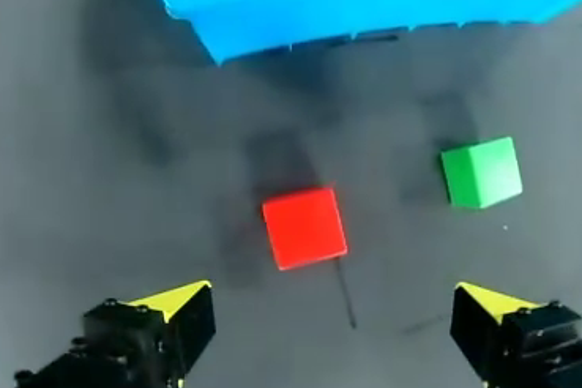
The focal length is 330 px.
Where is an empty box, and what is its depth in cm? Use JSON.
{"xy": [287, 18], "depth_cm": 12.5}
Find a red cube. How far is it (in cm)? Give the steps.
Pixel: (303, 227)
Opposite edges: (269, 236), (340, 218)
Span in pixels = sqrt((340 - 269)^2 + (236 - 218)^2) = 73 px
Actual span: about 3.0 cm
Depth = focal length * actual span / span in pixels = 330 * 3.0 / 73 = 13.6 cm
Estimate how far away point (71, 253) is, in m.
0.138
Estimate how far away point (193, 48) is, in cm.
15.6
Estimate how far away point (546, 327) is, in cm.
6.0
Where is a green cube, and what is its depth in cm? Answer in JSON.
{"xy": [483, 174], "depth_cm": 14.5}
